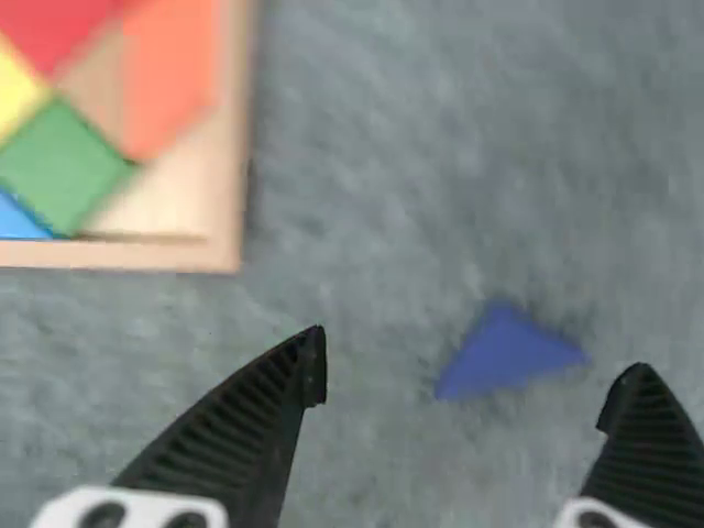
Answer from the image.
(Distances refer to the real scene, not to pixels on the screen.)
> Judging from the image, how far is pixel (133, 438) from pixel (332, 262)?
About 11.2 centimetres
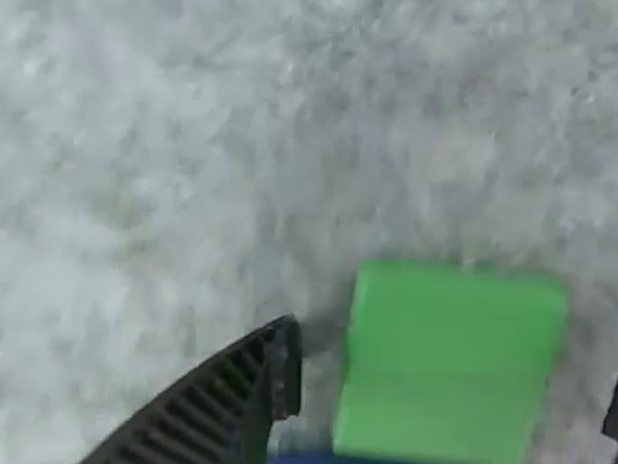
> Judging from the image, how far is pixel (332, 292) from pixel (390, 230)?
About 1.6 centimetres
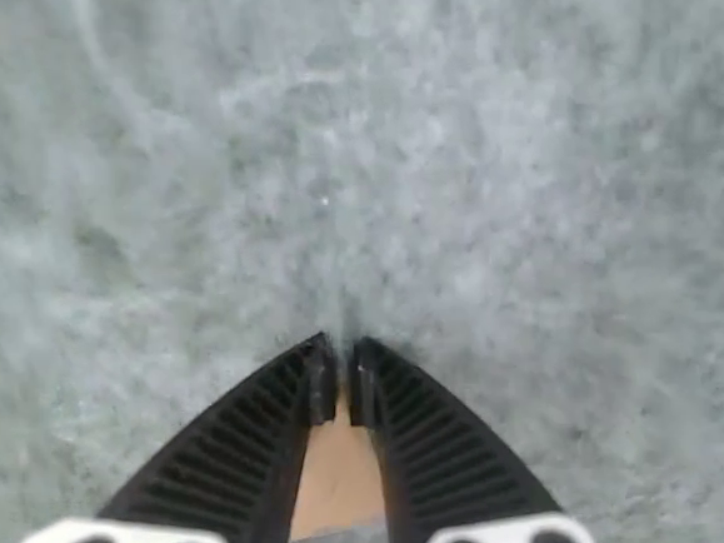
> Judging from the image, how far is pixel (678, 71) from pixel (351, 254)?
About 6.4 centimetres
